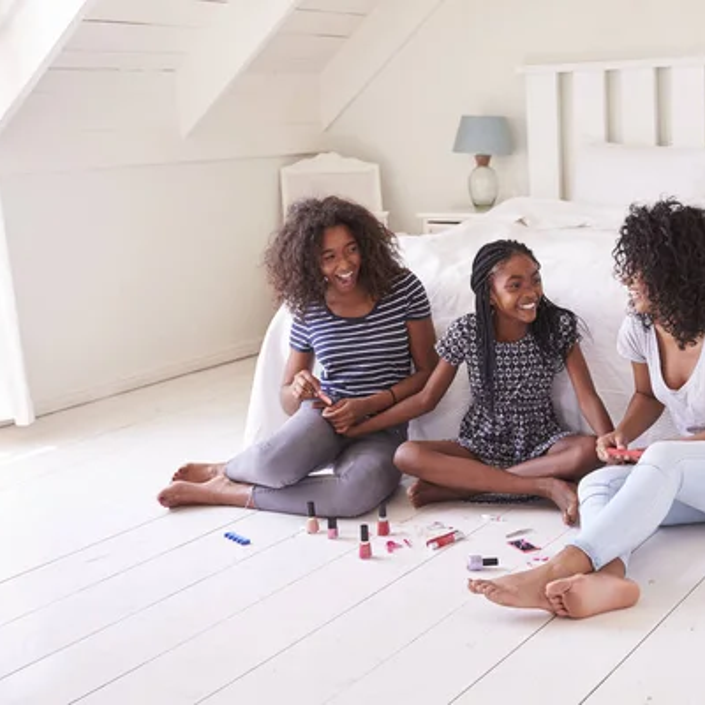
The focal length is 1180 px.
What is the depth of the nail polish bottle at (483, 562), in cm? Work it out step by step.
Endpoints: (467, 564), (499, 564)
Real size ≈ 6.4 cm
Size in pixels = 499 − 467 = 32 px
Depth = focal length × real size ÷ size in pixels = 1180 × 6.4 ÷ 32 = 236.0 cm
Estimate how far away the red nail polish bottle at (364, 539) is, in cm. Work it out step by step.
Endpoints: (365, 523), (365, 559)
Real size ≈ 7.4 cm
Size in pixels = 559 − 523 = 36 px
Depth = focal length × real size ÷ size in pixels = 1180 × 7.4 ÷ 36 = 242.6 cm
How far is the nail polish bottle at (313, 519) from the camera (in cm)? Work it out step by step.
Endpoints: (312, 501), (312, 534)
Real size ≈ 7.4 cm
Size in pixels = 534 − 501 = 33 px
Depth = focal length × real size ÷ size in pixels = 1180 × 7.4 ÷ 33 = 264.6 cm
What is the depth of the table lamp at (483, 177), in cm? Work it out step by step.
Endpoints: (484, 115), (481, 210)
Real size ≈ 37.5 cm
Size in pixels = √((484 − 481)² + (210 − 115)²) = 95 px
Depth = focal length × real size ÷ size in pixels = 1180 × 37.5 ÷ 95 = 465.8 cm
